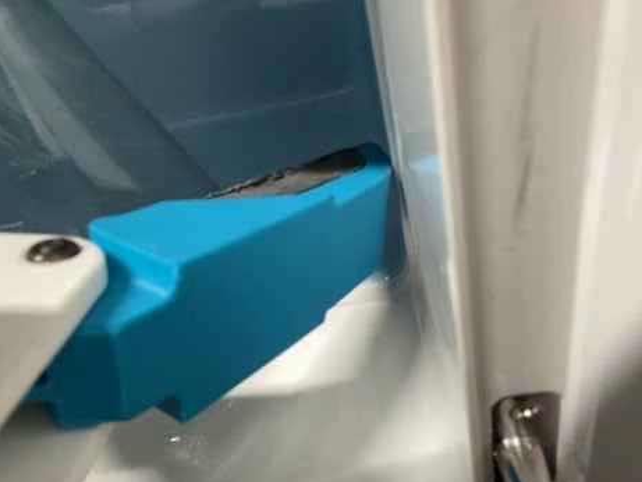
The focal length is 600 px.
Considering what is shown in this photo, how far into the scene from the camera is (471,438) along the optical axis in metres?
0.112

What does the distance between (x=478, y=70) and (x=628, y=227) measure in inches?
0.91

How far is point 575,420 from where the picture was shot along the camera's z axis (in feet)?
0.302

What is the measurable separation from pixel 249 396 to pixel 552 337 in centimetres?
11.0

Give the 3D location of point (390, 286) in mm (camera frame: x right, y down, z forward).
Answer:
(22, 15, 193)

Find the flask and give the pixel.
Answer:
(20, 91)

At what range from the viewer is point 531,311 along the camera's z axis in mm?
87

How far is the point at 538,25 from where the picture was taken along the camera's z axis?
0.196 ft

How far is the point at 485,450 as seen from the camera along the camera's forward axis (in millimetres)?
115

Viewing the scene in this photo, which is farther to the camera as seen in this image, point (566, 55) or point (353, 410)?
point (353, 410)

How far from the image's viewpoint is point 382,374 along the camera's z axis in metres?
0.172

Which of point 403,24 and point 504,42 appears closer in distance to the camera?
point 504,42

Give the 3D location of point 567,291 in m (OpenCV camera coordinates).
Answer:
(0.033, 0.007, 0.080)

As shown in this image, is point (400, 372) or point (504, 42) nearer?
point (504, 42)

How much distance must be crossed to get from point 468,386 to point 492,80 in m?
0.056

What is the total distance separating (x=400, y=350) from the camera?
176mm

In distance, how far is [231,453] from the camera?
0.167m

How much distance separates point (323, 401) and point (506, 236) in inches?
4.16
